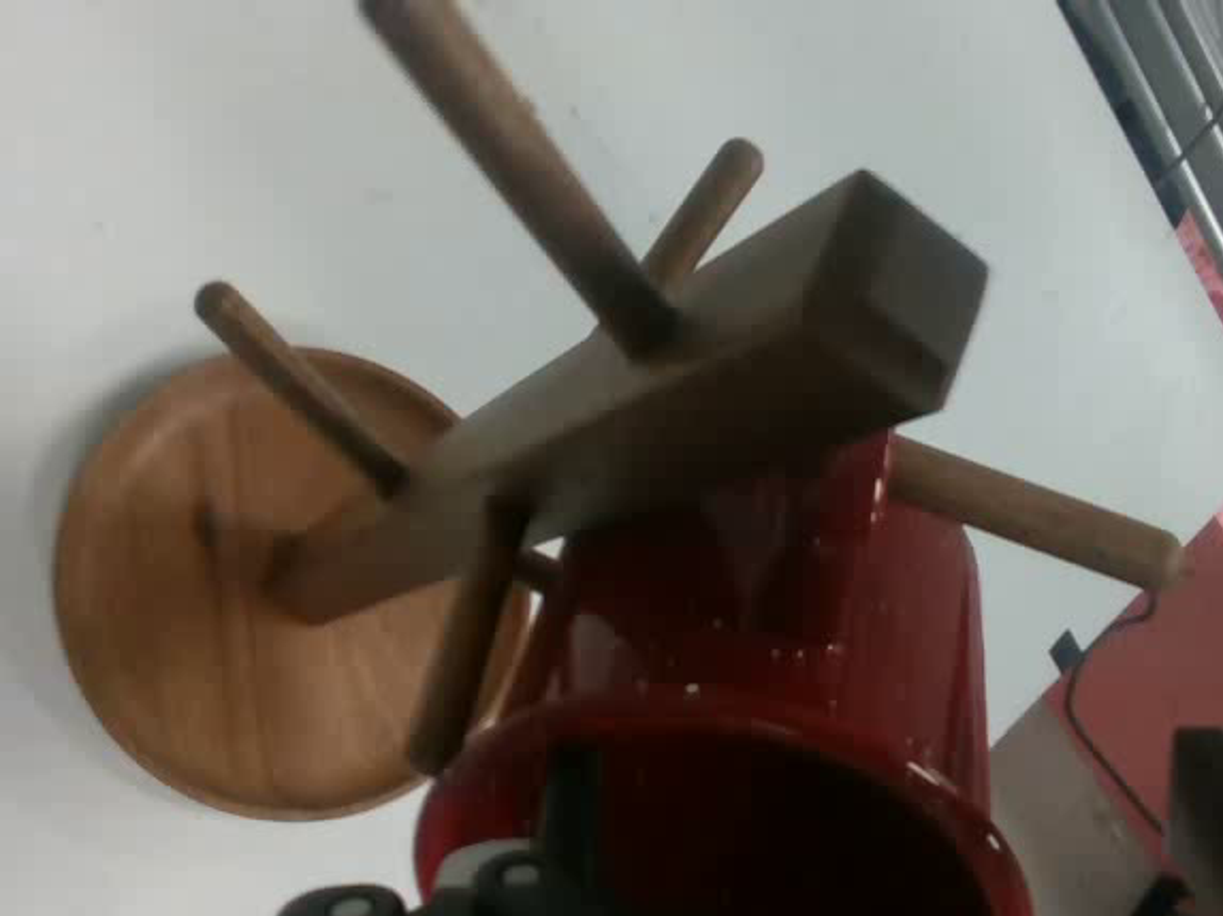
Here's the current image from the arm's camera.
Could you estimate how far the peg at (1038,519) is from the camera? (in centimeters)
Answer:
19 centimeters
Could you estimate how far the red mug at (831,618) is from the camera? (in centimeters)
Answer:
20 centimeters
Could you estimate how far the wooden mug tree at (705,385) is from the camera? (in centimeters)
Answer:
17 centimeters
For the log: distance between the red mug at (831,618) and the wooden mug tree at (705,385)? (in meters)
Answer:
0.05 meters
